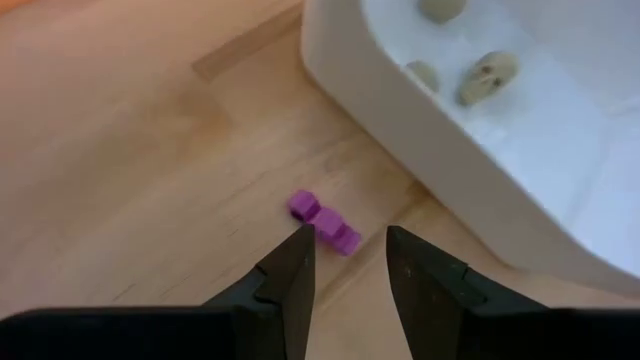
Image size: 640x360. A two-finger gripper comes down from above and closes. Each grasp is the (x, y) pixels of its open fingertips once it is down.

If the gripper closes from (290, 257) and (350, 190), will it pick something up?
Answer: Yes

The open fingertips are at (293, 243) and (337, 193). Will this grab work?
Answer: Yes

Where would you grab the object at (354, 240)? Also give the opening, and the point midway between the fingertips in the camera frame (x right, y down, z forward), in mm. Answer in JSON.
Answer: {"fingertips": [[295, 252], [345, 195]], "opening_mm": 34, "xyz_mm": [-1, 18, 143]}

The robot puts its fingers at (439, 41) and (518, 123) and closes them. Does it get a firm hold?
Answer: Yes

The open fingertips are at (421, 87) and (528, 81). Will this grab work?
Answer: No

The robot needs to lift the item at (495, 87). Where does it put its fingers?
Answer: [[452, 57], [503, 110]]

